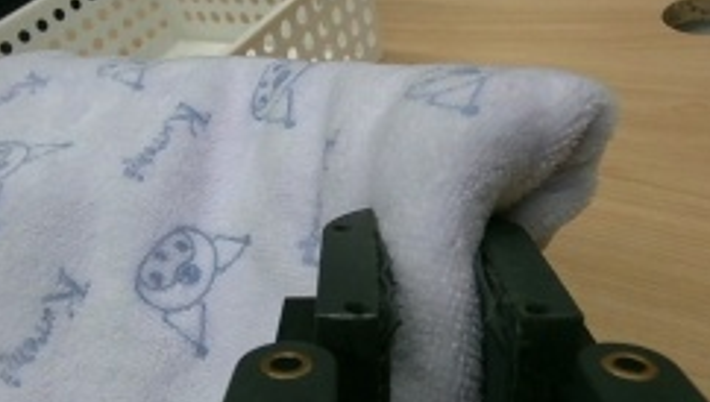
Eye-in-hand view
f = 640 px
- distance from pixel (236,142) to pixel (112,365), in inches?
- 2.3 in
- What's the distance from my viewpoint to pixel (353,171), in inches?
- 4.5 in
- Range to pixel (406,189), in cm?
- 9.5 cm
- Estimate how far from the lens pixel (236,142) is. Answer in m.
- 0.144 m
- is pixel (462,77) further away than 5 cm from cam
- Yes
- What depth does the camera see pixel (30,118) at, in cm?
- 16.6 cm
